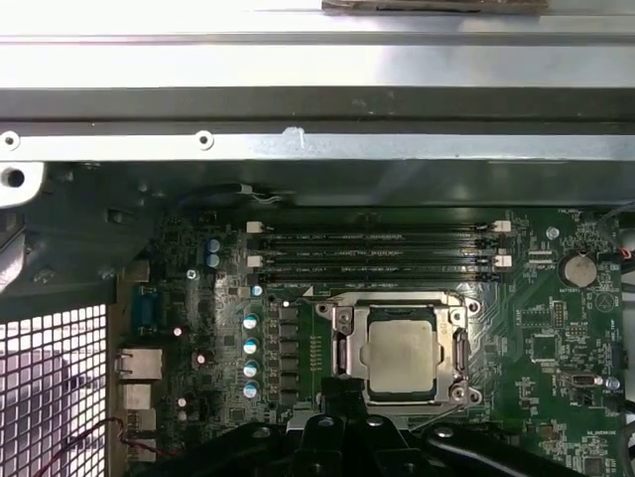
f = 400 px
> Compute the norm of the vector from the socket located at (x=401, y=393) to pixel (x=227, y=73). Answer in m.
0.242 m
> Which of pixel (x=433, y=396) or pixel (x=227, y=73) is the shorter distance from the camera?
pixel (x=433, y=396)
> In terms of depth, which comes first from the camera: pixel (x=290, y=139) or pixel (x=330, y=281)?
pixel (x=290, y=139)
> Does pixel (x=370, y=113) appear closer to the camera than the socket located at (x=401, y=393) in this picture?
yes
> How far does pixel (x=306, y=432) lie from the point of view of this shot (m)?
0.106 m
